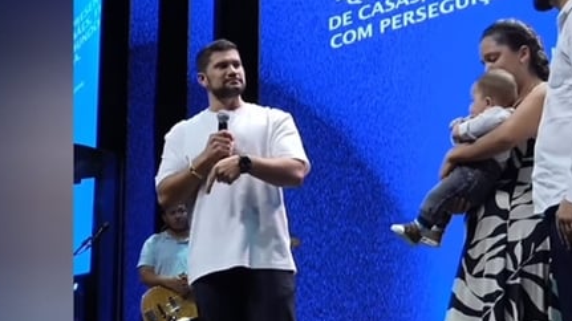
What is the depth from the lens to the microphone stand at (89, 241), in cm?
797.1
